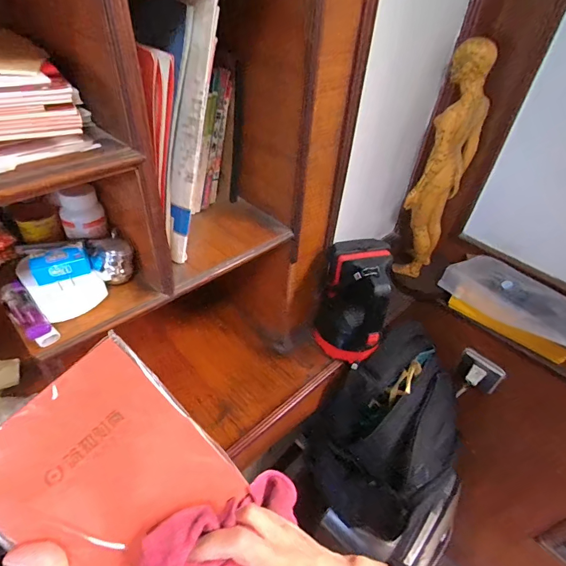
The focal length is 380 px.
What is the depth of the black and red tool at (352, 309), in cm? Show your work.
Edges: (368, 238), (342, 362)
Real size across the line of sight ≈ 22.9 cm
Apparent size = √((368 - 342)² + (362 - 238)²) = 127 px
Depth = focal length × real size / apparent size = 380 × 22.9 / 127 = 68.5 cm
